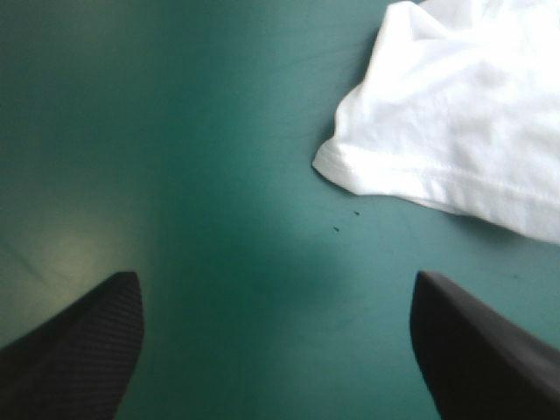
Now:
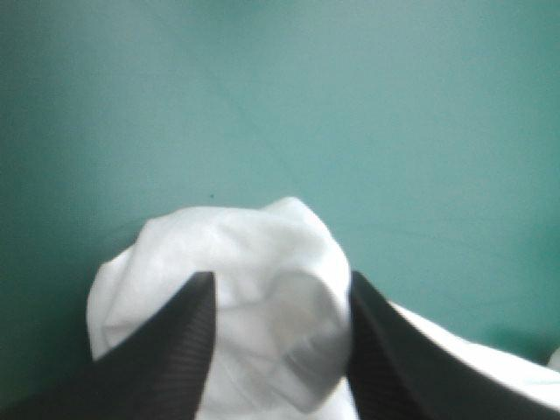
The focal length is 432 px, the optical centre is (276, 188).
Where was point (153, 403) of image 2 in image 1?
on the gripper
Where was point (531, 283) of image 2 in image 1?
out of view
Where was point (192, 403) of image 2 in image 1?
on the gripper
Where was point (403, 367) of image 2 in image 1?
on the gripper
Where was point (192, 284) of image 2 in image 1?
on the gripper
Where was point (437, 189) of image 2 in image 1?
out of view
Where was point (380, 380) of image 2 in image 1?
on the gripper
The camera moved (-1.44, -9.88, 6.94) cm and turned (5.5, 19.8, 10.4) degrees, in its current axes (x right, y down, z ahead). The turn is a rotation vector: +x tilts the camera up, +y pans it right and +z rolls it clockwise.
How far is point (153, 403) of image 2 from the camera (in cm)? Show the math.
Match in image 1: it moves with the camera, so can't triangulate
Depth by eye: about 6.5 cm
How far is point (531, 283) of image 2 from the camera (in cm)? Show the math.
Match in image 1: out of view, so can't triangulate
Depth by eye: about 22.5 cm
